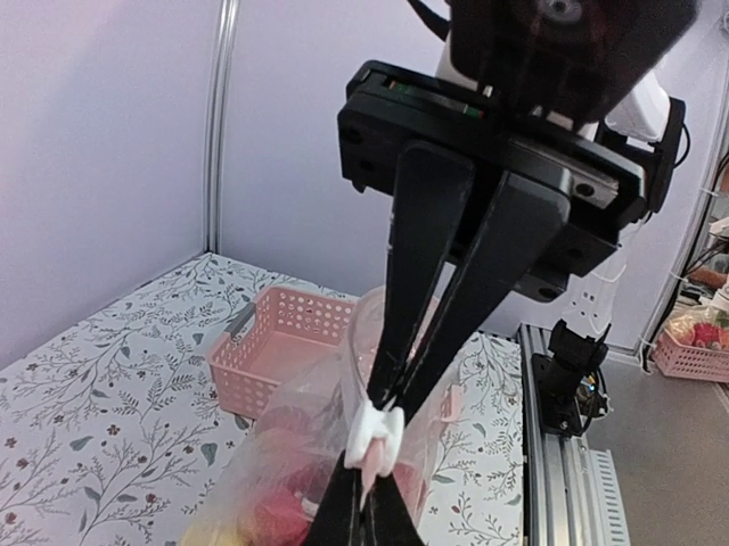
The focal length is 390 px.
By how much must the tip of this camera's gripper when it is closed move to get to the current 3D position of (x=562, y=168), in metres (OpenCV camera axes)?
(0.055, -0.079, 0.001)

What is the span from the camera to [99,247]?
1.880 feet

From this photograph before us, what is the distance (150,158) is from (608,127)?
72.7 centimetres

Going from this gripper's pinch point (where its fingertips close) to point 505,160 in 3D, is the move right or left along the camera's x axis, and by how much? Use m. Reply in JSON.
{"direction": "right", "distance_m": 0.038}

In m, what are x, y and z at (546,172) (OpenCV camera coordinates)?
(0.050, -0.026, 0.095)

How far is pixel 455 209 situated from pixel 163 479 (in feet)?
1.344

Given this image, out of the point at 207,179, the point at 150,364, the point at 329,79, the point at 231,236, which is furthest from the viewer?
the point at 231,236

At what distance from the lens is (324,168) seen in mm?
765

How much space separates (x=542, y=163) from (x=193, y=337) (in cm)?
58.2

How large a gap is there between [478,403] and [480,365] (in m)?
0.098

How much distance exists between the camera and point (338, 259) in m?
0.827

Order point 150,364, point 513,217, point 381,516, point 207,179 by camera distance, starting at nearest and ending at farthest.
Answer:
point 381,516
point 513,217
point 150,364
point 207,179

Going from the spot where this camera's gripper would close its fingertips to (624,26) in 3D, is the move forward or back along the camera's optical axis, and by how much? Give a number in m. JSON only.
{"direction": "back", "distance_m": 0.052}

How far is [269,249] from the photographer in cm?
86.9

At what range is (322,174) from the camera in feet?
2.530

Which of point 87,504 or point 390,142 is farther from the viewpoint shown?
point 87,504

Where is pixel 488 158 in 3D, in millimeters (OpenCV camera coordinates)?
(34, -29, 97)

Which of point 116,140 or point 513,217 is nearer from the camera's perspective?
point 513,217

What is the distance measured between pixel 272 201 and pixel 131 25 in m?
0.471

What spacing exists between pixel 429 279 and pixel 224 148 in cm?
83.3

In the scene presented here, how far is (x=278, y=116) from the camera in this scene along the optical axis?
0.753m

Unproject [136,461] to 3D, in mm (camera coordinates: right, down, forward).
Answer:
(-248, 214, 344)

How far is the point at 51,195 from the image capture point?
0.449 m

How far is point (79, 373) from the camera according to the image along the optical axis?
0.434 metres

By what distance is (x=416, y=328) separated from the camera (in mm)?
100

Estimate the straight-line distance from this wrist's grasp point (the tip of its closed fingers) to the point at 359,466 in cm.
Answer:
1.4
